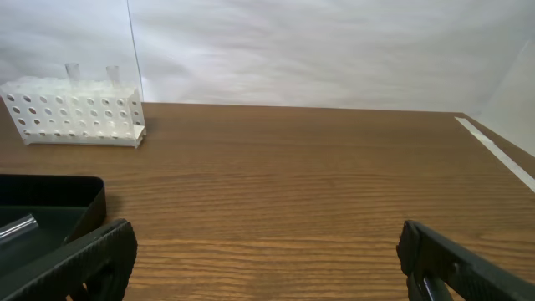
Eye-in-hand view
Would the hand remain short of the black tray at pixel (x=63, y=199) following a 4 inches forward move along its axis? Answer: yes
Report the distance the test tube at pixel (x=22, y=225) lies ahead of the fingertips along the gripper's heading. Answer in a sentence. Answer: Depth-wise, along the approach, the test tube at pixel (x=22, y=225) lies in front of the fingers by 5.7 inches.
if the hand moves 30 inches straight ahead, does it still fall short of the perforated white rack at pixel (x=89, y=114) Answer: no
How far to the left or right of where the gripper is pointing is the black tray at pixel (x=63, y=199)? Answer in a sentence. Answer: The lateral offset of the black tray at pixel (x=63, y=199) from the gripper fingertips is 9.7 inches to the left.
Is the gripper currently to the right of the perforated white rack at pixel (x=89, y=114), so that it must move left? Answer: yes
